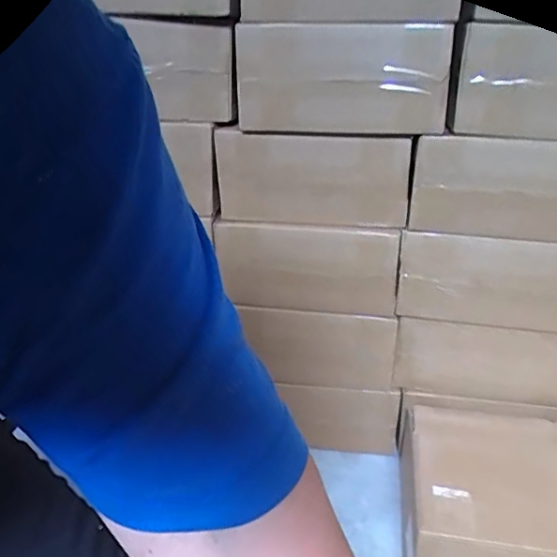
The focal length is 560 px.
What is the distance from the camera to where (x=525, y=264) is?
720 mm

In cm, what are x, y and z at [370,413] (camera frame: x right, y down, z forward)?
(14.3, 20.9, 86.5)

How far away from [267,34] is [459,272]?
0.40 m

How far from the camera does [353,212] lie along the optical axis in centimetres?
78.0

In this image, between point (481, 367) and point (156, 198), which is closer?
point (156, 198)

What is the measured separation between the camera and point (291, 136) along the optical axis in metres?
0.74

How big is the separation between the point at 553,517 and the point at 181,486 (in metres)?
0.58

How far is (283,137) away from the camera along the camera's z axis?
74.5 centimetres

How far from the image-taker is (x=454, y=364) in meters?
0.82

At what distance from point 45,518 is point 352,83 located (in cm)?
55.8

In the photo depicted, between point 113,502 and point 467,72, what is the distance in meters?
0.69

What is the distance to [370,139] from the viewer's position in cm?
69.9

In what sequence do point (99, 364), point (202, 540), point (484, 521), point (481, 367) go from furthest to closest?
point (481, 367), point (484, 521), point (202, 540), point (99, 364)

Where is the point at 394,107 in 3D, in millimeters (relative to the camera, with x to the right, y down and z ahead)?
(150, -221, 724)

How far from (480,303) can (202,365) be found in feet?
2.04

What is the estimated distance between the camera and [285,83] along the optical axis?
72.0 cm

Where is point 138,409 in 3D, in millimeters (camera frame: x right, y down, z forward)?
(-55, 51, 219)

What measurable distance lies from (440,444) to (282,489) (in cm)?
58.3

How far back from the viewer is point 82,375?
0.21 m

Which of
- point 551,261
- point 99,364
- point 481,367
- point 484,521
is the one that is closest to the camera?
point 99,364

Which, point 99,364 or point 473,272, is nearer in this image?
point 99,364

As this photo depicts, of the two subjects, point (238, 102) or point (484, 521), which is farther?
point (238, 102)

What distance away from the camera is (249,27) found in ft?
2.36
